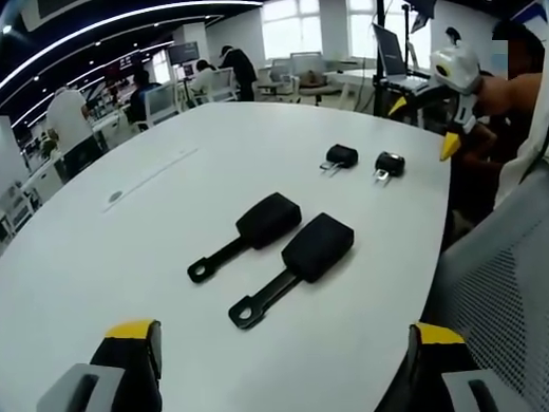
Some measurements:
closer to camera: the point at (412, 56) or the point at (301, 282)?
The point at (301, 282)
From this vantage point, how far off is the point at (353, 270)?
Approx. 232 mm
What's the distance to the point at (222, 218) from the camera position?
Approx. 326 mm
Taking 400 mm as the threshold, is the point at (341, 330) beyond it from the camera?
No
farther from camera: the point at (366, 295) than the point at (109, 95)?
No
